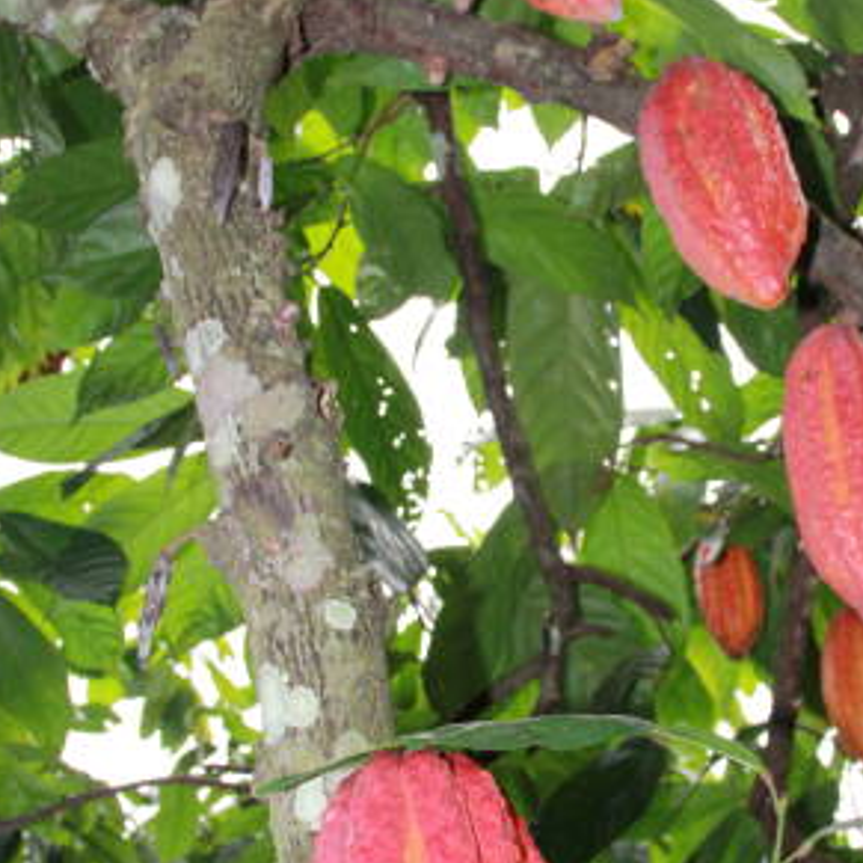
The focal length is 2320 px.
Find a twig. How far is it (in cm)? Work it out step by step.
Position in the image: (505, 407)
Endpoints: (434, 93), (559, 704)
Size in the image = sqrt((559 - 434)**2 + (704 - 93)**2) = 624 px
Real size ~ 36.9 cm
Distance = focal length * real size / size in the image = 2320 * 36.9 / 624 = 137.2 cm
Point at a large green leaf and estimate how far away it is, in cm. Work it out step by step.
Position in the image: (564, 389)
Endpoints: (550, 286), (582, 517)
Size in the image = sqrt((582 - 550)**2 + (517 - 286)**2) = 233 px
Real size ~ 14.4 cm
Distance = focal length * real size / size in the image = 2320 * 14.4 / 233 = 143.4 cm
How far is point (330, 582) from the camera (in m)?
0.87
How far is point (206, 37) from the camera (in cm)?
101.6
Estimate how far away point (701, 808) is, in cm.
157.7
